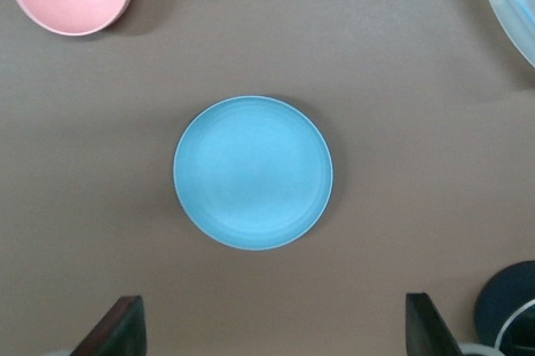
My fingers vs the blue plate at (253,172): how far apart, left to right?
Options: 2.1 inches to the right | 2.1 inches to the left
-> 2.1 inches to the left
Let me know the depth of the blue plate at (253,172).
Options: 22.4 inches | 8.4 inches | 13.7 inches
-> 22.4 inches
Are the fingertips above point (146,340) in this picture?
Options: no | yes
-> yes
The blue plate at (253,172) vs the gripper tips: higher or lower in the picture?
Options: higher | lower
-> higher
